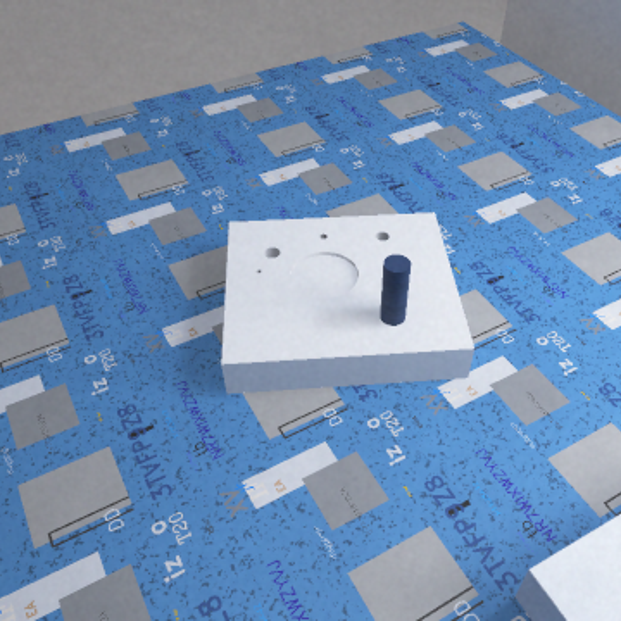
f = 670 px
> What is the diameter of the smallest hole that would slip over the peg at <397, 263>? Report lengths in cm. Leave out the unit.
1.8
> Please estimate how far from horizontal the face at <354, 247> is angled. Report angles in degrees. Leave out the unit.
0
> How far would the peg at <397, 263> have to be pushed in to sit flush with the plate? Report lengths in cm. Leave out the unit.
5.1
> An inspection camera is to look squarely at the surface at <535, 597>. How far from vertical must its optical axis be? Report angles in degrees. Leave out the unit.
90
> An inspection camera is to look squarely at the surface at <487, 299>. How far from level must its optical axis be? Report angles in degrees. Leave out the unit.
90
